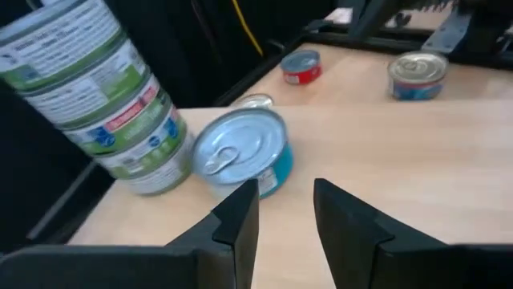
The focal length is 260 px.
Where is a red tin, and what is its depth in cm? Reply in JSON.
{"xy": [302, 64], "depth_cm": 55.3}
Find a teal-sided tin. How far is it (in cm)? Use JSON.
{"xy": [241, 152], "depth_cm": 20.8}
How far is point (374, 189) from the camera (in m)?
0.19
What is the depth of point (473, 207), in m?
0.16
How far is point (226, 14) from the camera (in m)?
1.70
